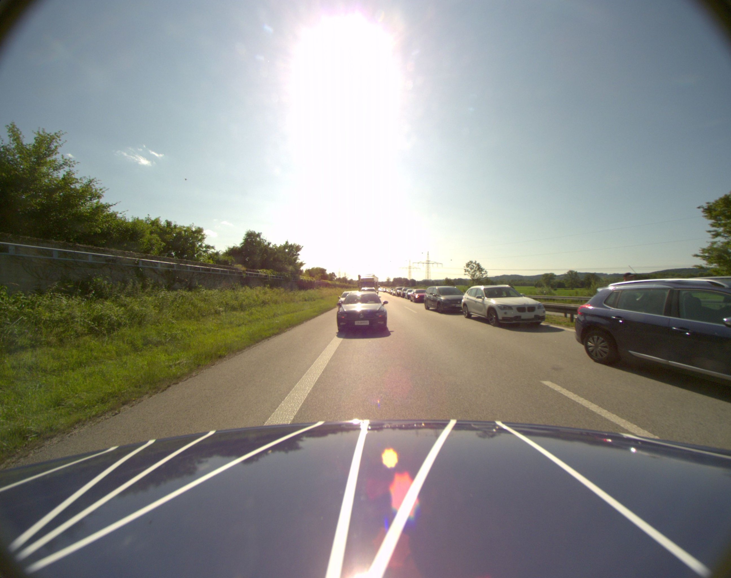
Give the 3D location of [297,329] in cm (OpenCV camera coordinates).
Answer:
(-305, 166, 1131)

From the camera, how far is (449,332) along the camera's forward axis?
9.41m

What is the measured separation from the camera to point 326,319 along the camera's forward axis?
14587 millimetres

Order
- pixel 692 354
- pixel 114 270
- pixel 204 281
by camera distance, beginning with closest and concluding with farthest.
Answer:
pixel 692 354 → pixel 114 270 → pixel 204 281

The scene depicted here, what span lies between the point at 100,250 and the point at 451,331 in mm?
12975

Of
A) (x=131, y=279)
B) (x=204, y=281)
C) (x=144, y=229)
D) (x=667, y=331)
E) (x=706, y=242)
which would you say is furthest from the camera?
(x=706, y=242)

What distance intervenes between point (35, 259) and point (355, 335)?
29.3 feet

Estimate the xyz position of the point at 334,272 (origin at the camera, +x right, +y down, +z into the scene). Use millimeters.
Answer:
(-8203, -4924, 64049)

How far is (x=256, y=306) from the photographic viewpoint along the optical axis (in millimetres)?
15739

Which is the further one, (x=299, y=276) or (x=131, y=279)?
(x=299, y=276)

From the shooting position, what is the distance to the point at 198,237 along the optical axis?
15.1 meters

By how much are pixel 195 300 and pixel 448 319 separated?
38.7 ft

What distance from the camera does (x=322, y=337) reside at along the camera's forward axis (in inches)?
359

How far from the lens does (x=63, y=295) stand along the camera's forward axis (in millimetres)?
7268

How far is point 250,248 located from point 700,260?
33862mm

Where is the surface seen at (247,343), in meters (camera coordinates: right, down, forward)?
(-3.79, 1.64, 8.16)

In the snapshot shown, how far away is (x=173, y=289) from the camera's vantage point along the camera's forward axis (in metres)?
11.4

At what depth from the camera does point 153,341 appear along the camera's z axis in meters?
7.56

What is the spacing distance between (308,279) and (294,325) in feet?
72.7

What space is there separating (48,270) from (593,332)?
13137mm

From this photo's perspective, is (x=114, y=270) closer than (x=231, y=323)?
Yes

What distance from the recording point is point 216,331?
10.1 metres
